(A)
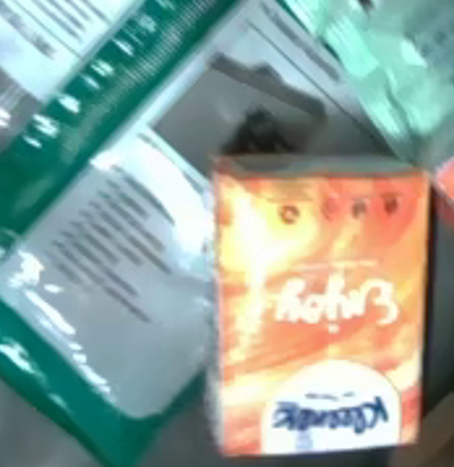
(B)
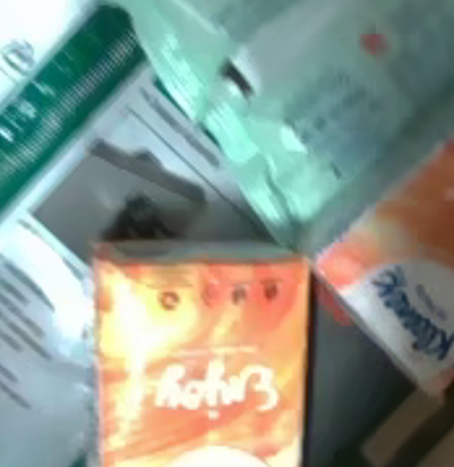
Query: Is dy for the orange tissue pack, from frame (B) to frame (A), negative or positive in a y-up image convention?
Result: Positive
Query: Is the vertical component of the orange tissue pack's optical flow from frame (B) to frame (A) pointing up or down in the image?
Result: Up
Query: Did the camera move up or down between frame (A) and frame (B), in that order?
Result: Up
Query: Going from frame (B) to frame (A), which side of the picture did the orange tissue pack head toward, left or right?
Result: Right
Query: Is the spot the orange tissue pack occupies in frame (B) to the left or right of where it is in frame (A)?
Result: Left
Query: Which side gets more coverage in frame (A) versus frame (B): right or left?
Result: Left
